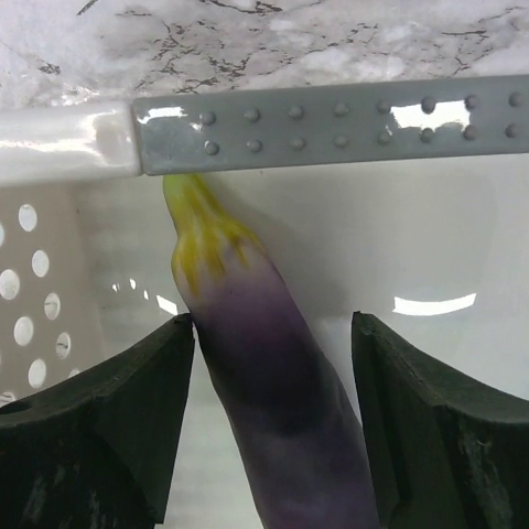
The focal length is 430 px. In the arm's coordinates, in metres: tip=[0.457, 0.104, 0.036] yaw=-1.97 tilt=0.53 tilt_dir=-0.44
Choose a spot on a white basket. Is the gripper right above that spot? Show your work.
White basket: pixel (499, 261)
Going straight down, the gripper lands at: (274, 324)
Gap right in the image ≈ 0.084 m
Gap up in the image ≈ 0.015 m
Image right, in the arm's axes = (cos(yaw), sin(yaw)) = (cos(-1.97), sin(-1.97)) = (-0.389, -0.921)
Image up, in the arm's axes = (-sin(yaw), cos(yaw)) = (0.921, -0.389)
Move = gap right * image right + gap up * image up = 0.084 * (-0.389, -0.921) + 0.015 * (0.921, -0.389) = (-0.019, -0.083) m
New position = tip + move = (0.457, 0.104) + (-0.019, -0.083) = (0.438, 0.021) m
Distance to move = sqrt((-0.019)^2 + (-0.083)^2) = 0.085 m
Lined up (within 0.02 m)? 0.085 >= 0.02, so no
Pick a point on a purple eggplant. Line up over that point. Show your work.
Purple eggplant: pixel (299, 435)
Going straight down, the gripper lands at: (274, 324)
Gap right in the image ≈ 0.007 m
Gap up in the image ≈ -0.022 m
Image right, in the arm's axes = (cos(yaw), sin(yaw)) = (cos(-1.97), sin(-1.97)) = (-0.389, -0.921)
Image up, in the arm's axes = (-sin(yaw), cos(yaw)) = (0.921, -0.389)
Move = gap right * image right + gap up * image up = 0.007 * (-0.389, -0.921) + (-0.022) * (0.921, -0.389) = (-0.023, 0.002) m
New position = tip + move = (0.457, 0.104) + (-0.023, 0.002) = (0.434, 0.106) m
Distance to move = sqrt((-0.023)^2 + 0.002^2) = 0.023 m
Lined up before moving (within 0.02 m)? 0.023 >= 0.02, so no
